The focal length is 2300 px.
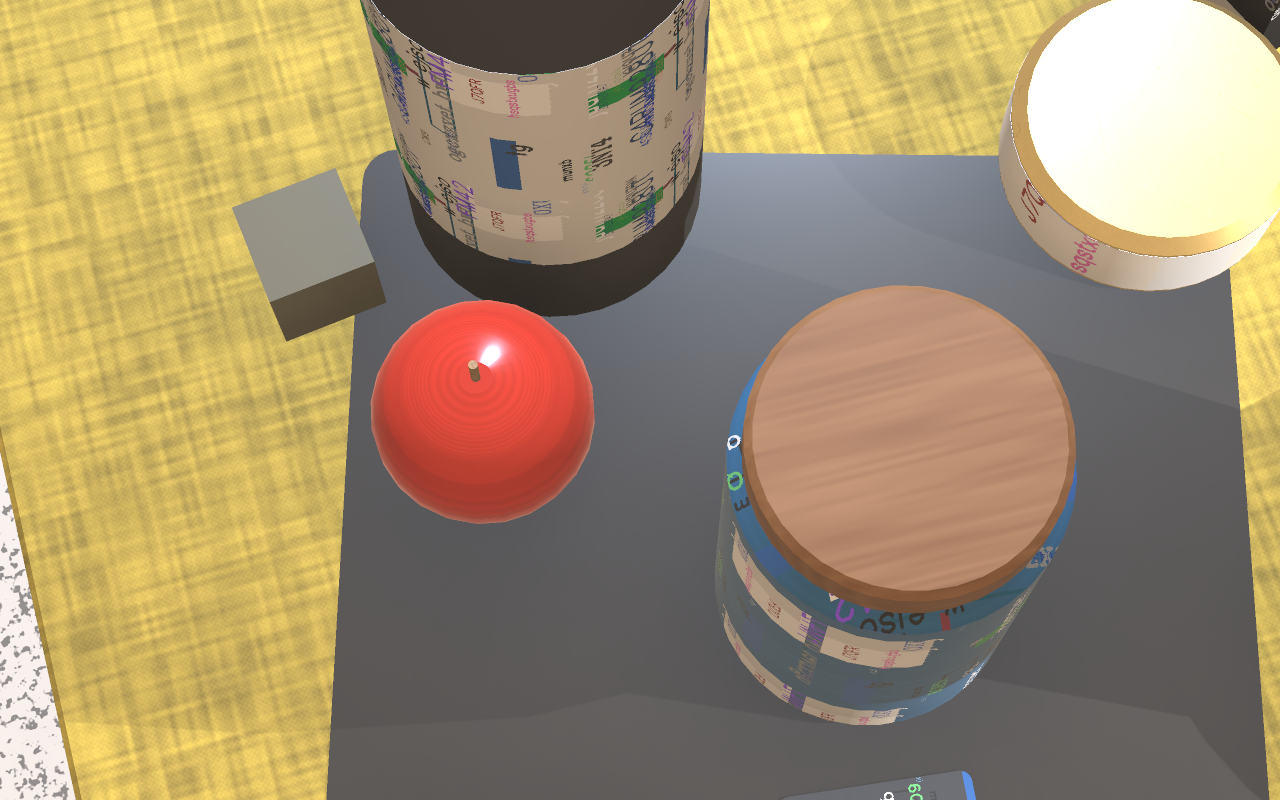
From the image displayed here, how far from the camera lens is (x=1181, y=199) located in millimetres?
652

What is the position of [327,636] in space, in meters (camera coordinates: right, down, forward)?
(-0.088, 0.067, 0.648)

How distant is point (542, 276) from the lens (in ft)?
2.130

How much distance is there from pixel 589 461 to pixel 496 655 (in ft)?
0.205

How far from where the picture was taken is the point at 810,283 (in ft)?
2.237

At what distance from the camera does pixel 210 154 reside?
69.7cm

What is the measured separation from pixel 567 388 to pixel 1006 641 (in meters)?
0.144

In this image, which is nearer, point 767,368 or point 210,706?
point 767,368

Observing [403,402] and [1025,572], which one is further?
[403,402]

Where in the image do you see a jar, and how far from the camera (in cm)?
[890, 501], 52.0 cm

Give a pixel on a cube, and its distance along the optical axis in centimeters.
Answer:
(310, 254), 65.2 centimeters

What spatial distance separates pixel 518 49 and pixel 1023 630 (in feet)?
0.770

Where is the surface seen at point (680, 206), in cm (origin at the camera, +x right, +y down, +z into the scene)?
(1.2, -5.5, 65.4)

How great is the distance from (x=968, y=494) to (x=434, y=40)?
0.524 feet

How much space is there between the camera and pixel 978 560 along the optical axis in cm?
51.5

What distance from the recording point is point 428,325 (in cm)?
62.6

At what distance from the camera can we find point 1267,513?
658 millimetres

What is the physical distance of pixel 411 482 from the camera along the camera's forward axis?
0.623 meters

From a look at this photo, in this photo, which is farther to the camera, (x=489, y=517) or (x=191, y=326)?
(x=191, y=326)
